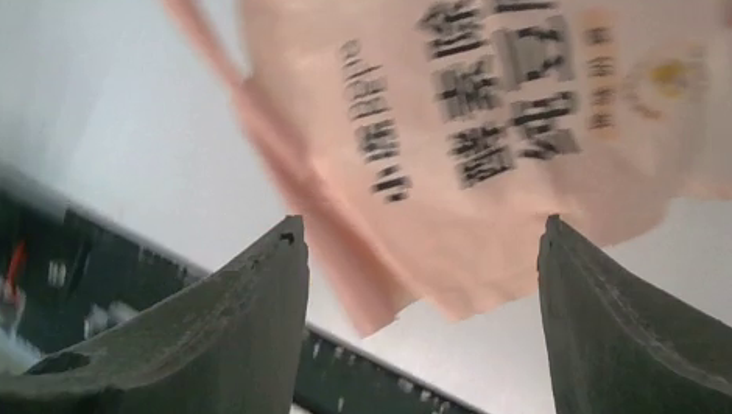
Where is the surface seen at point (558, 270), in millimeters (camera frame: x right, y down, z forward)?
(36, 12, 124)

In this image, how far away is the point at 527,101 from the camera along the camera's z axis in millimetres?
248

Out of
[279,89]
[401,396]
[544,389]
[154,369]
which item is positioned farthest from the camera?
[401,396]

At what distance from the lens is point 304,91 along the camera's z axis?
266 mm

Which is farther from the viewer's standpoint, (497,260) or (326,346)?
(326,346)

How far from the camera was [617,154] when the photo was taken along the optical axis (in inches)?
9.95

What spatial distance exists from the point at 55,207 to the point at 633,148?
0.492 metres

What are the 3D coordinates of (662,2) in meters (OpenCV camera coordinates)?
(0.118, -0.081, 0.251)

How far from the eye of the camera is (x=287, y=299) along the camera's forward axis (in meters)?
0.127

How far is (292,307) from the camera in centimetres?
13.2

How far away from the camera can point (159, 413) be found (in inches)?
2.73

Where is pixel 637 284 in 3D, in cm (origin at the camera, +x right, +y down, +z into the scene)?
(4.3, 1.2, 10.3)

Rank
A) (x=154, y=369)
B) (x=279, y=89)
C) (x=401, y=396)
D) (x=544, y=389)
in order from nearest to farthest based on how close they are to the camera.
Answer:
(x=154, y=369)
(x=279, y=89)
(x=544, y=389)
(x=401, y=396)

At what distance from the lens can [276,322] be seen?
0.385ft

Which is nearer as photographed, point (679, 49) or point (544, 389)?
point (679, 49)

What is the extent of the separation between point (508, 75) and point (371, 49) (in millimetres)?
54

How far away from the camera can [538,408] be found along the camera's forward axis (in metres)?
0.393

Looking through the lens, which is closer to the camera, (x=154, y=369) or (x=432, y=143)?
(x=154, y=369)

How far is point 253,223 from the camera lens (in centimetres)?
49.8

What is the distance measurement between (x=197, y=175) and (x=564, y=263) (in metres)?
0.439

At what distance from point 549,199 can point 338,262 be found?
3.30 inches

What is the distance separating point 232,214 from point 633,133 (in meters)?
0.326

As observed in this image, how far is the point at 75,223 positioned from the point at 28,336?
10.2cm
